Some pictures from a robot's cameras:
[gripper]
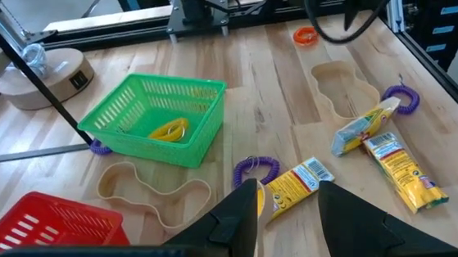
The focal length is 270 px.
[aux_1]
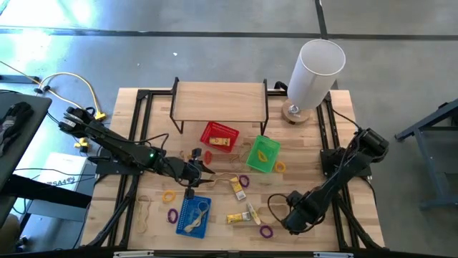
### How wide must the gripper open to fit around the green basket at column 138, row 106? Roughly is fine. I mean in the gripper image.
0.16 m

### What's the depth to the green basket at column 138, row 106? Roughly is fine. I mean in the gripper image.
0.39 m

